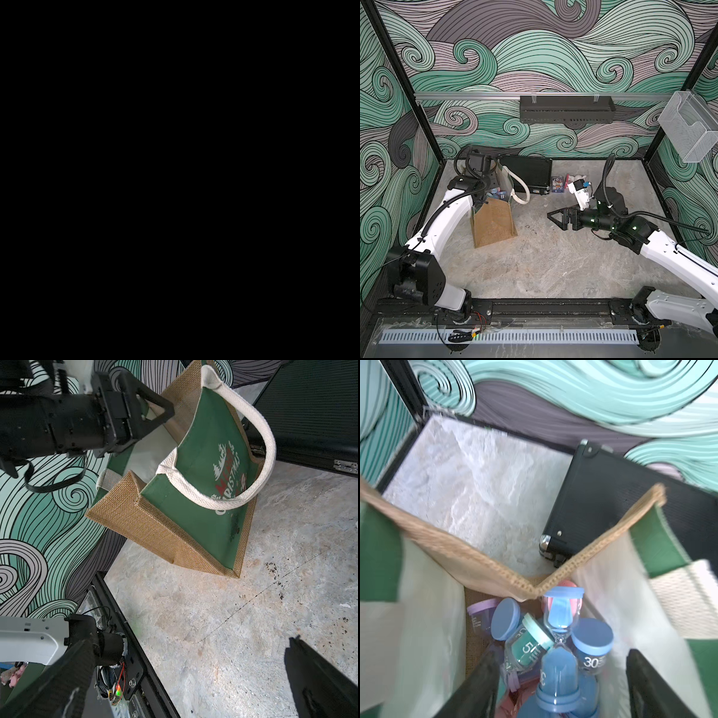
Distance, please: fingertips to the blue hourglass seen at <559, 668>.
about 10.3 centimetres

